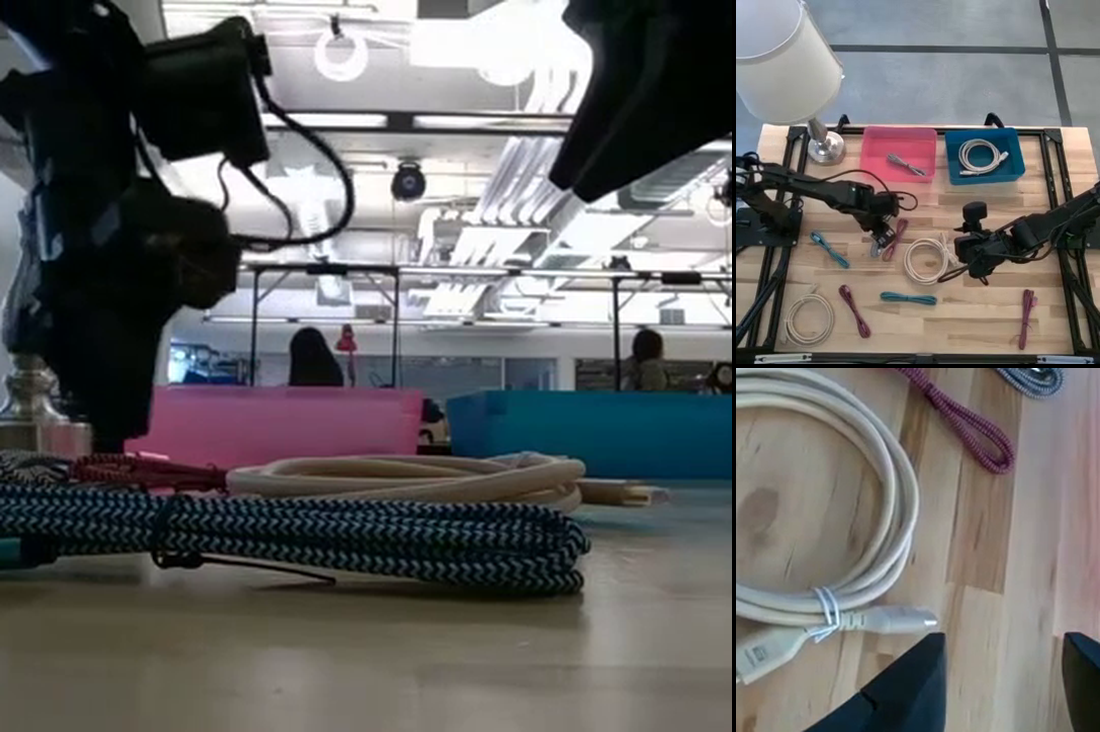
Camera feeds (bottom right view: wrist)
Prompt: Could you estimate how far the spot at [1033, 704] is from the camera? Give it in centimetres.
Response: The image puts the spot at [1033, 704] at a depth of 28.3 centimetres.

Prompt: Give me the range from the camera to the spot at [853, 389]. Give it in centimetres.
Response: Judging by eye, the spot at [853, 389] is 27.9 centimetres from the camera.

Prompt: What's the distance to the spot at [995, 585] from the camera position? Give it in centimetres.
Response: Looking through the camera, the spot at [995, 585] is about 29.1 centimetres away.

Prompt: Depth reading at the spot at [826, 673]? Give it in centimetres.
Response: The estimated depth of the spot at [826, 673] from the camera is 23.5 centimetres.

